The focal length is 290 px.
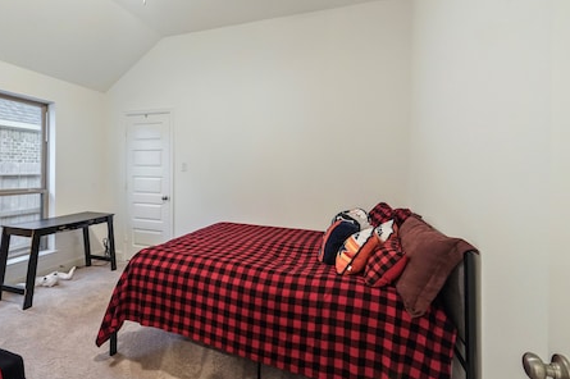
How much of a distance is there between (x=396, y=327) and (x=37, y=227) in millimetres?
3207

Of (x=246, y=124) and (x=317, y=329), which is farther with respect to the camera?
(x=246, y=124)

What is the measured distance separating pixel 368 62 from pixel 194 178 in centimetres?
247

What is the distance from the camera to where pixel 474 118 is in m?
1.51

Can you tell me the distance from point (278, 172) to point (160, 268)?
184 cm

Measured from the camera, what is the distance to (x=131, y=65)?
12.3 ft

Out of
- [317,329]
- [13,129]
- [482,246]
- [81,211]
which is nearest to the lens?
[482,246]

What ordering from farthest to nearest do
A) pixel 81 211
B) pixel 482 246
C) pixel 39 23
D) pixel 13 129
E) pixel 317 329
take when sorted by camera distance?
pixel 81 211 → pixel 13 129 → pixel 39 23 → pixel 317 329 → pixel 482 246

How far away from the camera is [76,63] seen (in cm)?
316

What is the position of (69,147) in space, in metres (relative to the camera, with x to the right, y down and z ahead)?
(-2.88, -0.56, 3.49)

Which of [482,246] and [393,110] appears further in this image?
[393,110]

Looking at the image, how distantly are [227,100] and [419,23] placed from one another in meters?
2.14

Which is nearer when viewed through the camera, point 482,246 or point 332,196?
point 482,246

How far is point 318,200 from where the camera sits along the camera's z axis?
11.2 feet

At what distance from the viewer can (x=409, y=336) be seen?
5.34 ft

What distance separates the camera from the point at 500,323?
135 cm

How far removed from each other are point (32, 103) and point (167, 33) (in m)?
1.90

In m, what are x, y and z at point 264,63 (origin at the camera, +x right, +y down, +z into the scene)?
(-0.27, -1.54, 3.41)

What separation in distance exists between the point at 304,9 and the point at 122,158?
124 inches

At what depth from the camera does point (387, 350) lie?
5.42 ft

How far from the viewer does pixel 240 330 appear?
1.86 metres

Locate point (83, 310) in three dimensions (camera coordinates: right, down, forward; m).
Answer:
(-1.90, 1.12, 2.63)

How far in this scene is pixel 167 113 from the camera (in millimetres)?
3756
